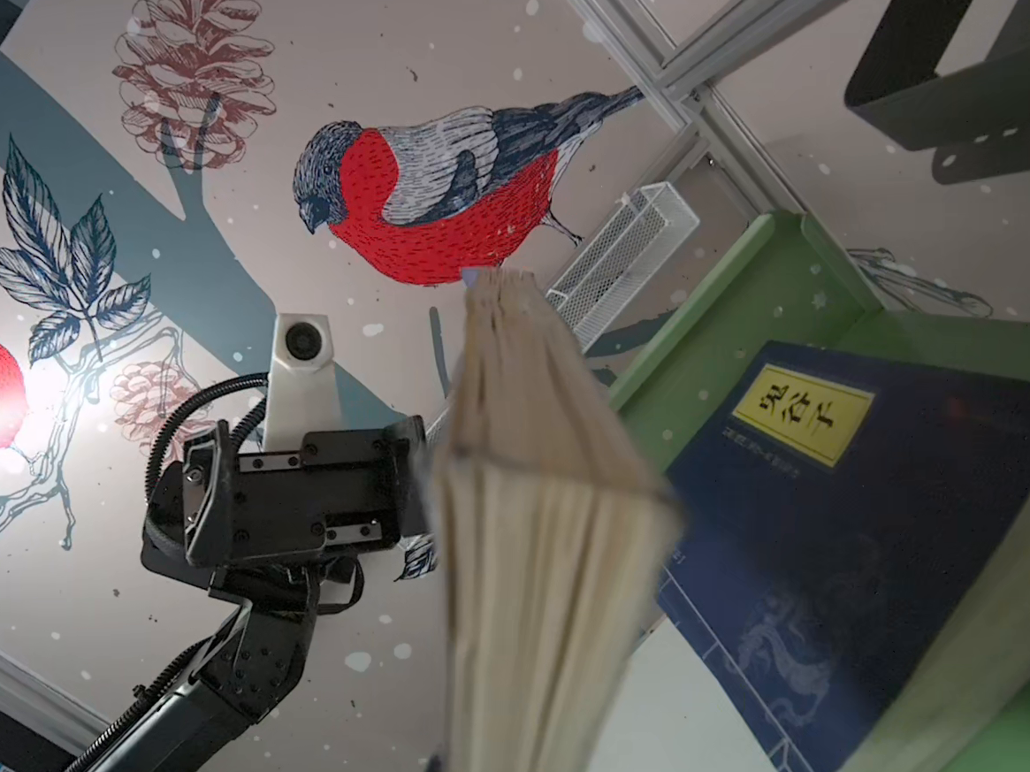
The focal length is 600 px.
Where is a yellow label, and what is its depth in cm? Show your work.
Location: (805, 411)
Edges: (783, 442), (818, 379)
Size in pixels = √((818 - 783)² + (442 - 379)²) = 72 px
Actual size ≈ 3.0 cm
Distance from the camera = focal length × actual size / size in pixels = 600 × 3.0 / 72 = 25.0 cm
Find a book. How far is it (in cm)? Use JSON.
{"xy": [918, 529], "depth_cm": 18.3}
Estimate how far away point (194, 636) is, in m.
0.774
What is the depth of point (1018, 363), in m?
0.244
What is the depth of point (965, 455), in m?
0.178
